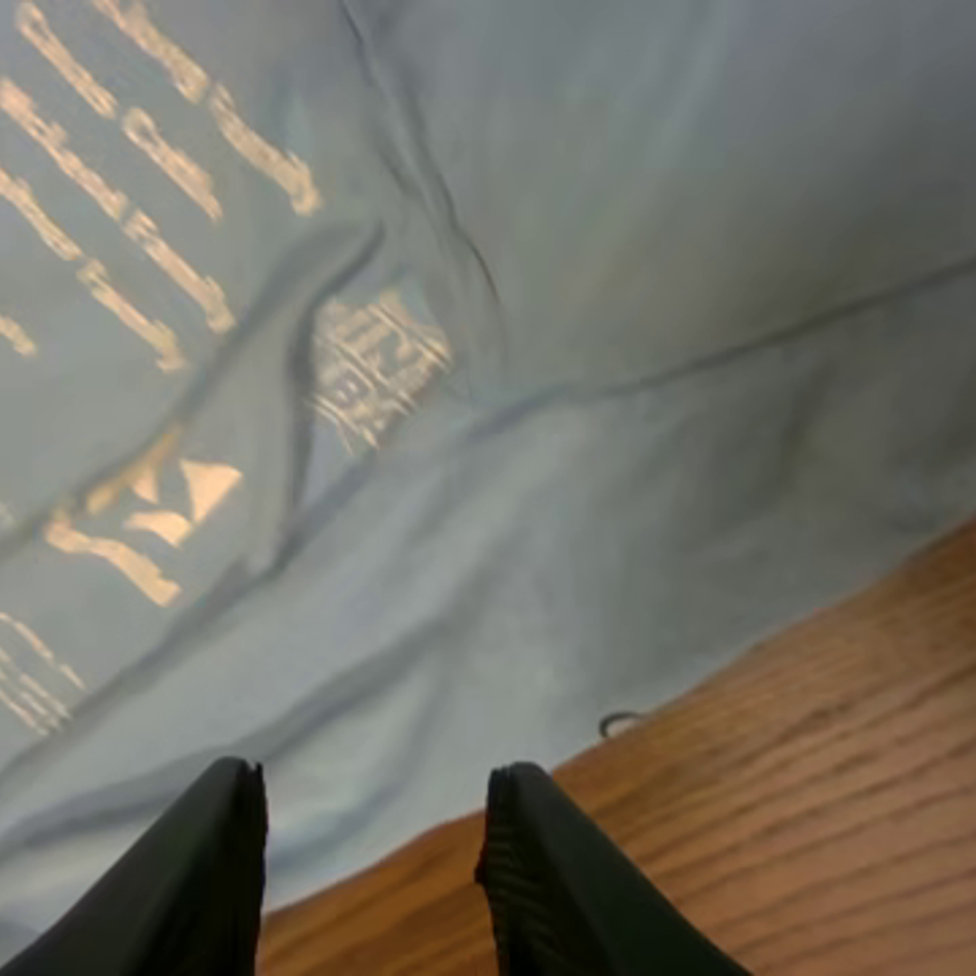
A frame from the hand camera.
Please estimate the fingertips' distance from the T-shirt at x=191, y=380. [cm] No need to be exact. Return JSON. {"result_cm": 17}
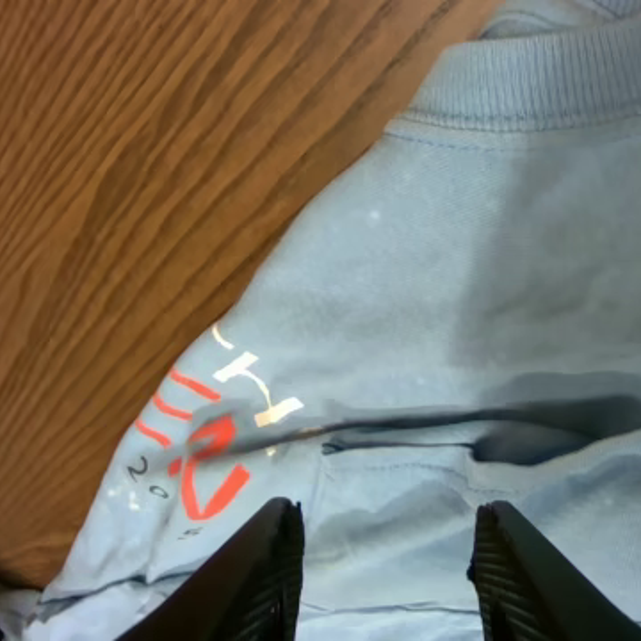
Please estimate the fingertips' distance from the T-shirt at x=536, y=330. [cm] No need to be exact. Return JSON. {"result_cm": 8}
